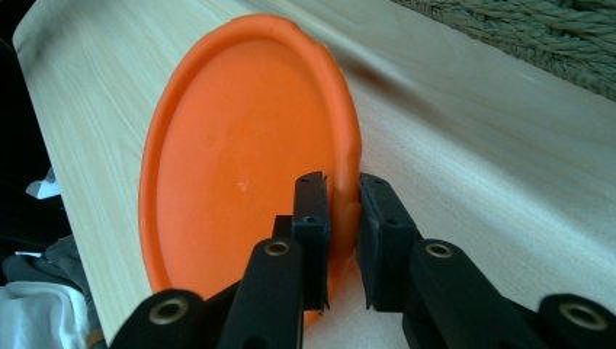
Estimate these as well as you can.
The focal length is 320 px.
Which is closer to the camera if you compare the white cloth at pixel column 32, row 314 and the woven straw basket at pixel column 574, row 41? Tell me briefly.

Going with the woven straw basket.

